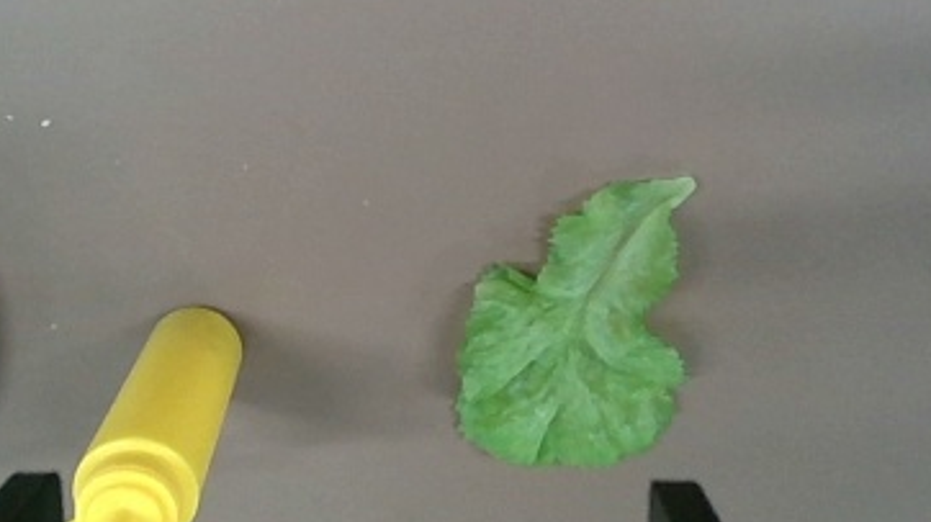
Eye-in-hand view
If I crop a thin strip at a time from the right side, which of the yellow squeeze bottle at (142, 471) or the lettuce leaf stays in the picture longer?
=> the yellow squeeze bottle
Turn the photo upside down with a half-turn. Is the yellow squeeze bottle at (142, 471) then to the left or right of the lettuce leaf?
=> right
